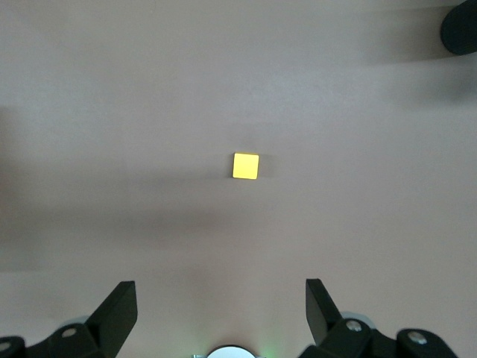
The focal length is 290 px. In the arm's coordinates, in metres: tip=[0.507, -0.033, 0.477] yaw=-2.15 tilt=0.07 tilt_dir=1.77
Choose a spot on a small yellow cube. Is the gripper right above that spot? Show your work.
Small yellow cube: at (246, 162)
Spot straight below the gripper: (243, 175)
Gap right in the picture ≈ 0.007 m
Gap up in the picture ≈ 0.026 m
Picture right, in the arm's axes = (cos(yaw), sin(yaw)) = (cos(-2.15), sin(-2.15)) = (-0.547, -0.837)
Picture up, in the arm's axes = (-sin(yaw), cos(yaw)) = (0.837, -0.547)
Move = gap right × picture right + gap up × picture up = 0.007 × (-0.547, -0.837) + 0.026 × (0.837, -0.547) = (0.018, -0.020) m
New position = tip + move = (0.507, -0.033) + (0.018, -0.020) = (0.525, -0.053) m
Length of the move = √(0.018² + (-0.020)²) = 0.027 m
Lined up (within 0.02 m)? 0.027 ≥ 0.02, so no
